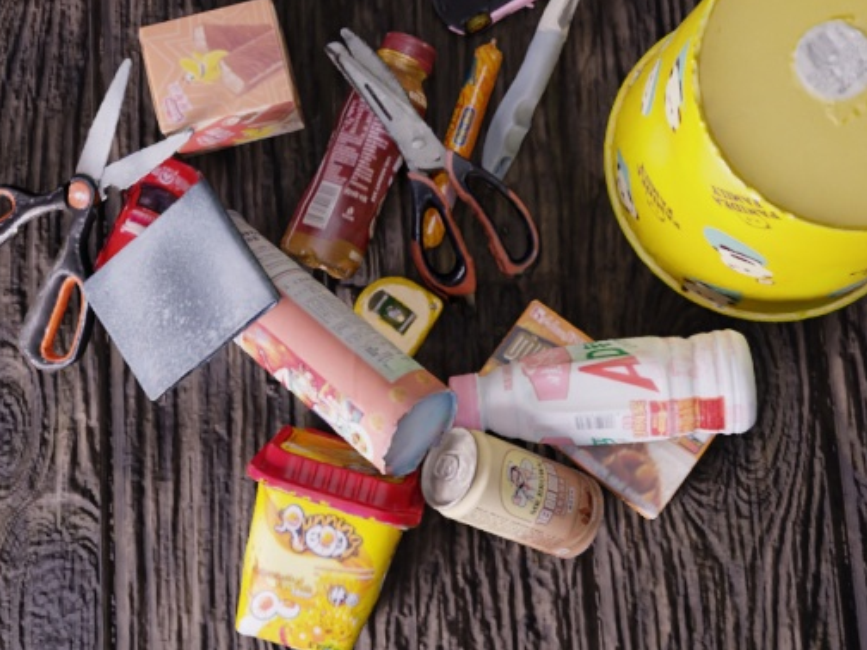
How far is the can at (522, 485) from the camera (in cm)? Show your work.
Opposite edges: (426, 459), (599, 527)
Physical size parallel to the image plane ≈ 12.2 cm
Size in pixels = √((599 - 426)² + (527 - 459)²) = 186 px
Focal length ≈ 1580 px
Distance from the camera = focal length × physical size / size in pixels = 1580 × 12.2 / 186 = 103.6 cm
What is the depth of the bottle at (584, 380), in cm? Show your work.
Opposite edges: (456, 408), (756, 382)
Physical size parallel to the image plane ≈ 19.9 cm
Size in pixels = √((756 - 456)² + (408 - 382)²) = 301 px
Distance from the camera = focal length × physical size / size in pixels = 1580 × 19.9 / 301 = 104.5 cm
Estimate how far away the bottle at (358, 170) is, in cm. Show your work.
Opposite edges: (419, 38), (313, 270)
Physical size parallel to the image plane ≈ 18.0 cm
Size in pixels = √((419 - 313)² + (270 - 38)²) = 255 px
Distance from the camera = focal length × physical size / size in pixels = 1580 × 18.0 / 255 = 111.5 cm
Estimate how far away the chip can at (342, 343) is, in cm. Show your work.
Opposite edges: (230, 213), (452, 396)
Physical size parallel to the image plane ≈ 19.1 cm
Size in pixels = √((452 - 230)² + (396 - 213)²) = 288 px
Distance from the camera = focal length × physical size / size in pixels = 1580 × 19.1 / 288 = 104.8 cm
